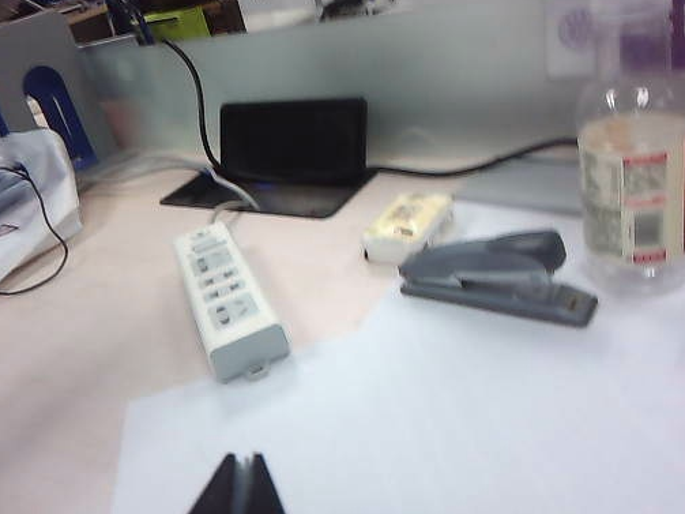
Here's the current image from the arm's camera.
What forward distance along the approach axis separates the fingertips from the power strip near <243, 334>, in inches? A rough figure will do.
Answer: Approx. 10 inches
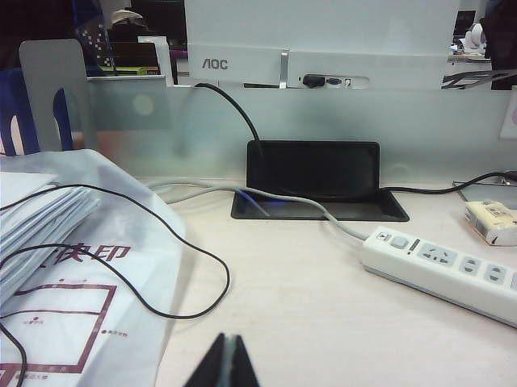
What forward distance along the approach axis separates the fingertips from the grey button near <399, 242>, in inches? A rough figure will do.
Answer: Approx. 11 inches
